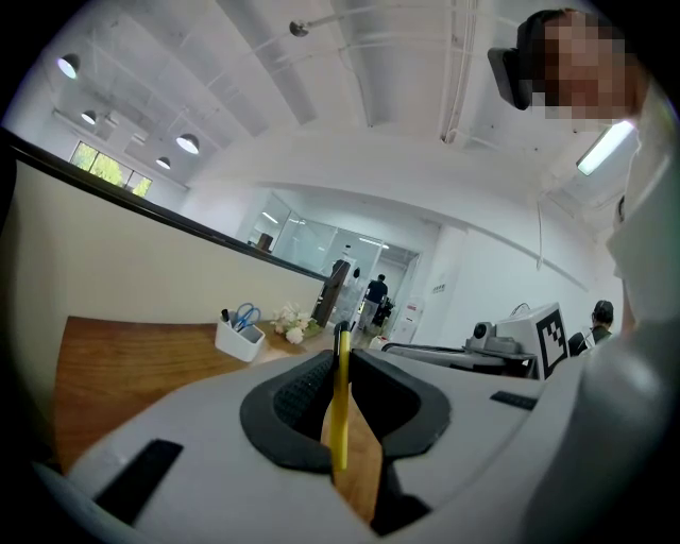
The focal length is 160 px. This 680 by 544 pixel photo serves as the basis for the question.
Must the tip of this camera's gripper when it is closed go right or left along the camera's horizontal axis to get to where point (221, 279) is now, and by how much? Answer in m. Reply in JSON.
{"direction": "left", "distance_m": 0.402}

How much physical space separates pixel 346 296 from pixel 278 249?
217.0 cm

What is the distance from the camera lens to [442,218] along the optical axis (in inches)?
63.22

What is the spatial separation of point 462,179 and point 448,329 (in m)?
1.791

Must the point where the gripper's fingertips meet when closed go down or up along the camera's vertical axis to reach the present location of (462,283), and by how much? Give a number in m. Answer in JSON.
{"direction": "down", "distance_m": 0.077}

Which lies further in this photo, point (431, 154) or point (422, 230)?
point (422, 230)

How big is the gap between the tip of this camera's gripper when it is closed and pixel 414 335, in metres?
2.703

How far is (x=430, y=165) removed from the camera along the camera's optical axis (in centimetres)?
169.3

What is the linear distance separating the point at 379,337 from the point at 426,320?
774mm

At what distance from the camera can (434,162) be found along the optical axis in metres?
1.691

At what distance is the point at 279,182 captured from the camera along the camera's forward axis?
93.72 inches

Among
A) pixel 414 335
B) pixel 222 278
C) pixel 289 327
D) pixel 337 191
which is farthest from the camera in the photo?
pixel 414 335

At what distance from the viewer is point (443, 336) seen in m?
1.384

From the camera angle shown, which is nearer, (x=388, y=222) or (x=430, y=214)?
(x=430, y=214)

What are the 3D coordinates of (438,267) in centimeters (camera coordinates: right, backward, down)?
(168.5, -250.7, -5.7)

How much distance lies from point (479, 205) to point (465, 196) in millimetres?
196

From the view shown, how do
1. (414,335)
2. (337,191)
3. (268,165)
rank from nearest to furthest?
(337,191) < (414,335) < (268,165)

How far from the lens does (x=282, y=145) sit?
2.618m

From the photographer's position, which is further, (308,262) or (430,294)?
(308,262)

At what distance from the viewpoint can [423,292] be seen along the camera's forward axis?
2961 millimetres

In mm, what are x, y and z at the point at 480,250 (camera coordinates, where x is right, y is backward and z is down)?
(1529, -1411, -222)

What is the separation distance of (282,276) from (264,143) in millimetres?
3769

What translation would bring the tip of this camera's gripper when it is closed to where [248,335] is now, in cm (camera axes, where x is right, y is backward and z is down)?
(-28.5, -31.6, 14.2)

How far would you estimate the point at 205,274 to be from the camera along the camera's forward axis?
1.331 ft

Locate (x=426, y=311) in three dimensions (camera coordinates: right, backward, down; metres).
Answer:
(1.311, -2.225, 0.629)

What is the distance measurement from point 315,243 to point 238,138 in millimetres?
3408

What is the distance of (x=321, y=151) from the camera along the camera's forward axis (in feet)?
7.410
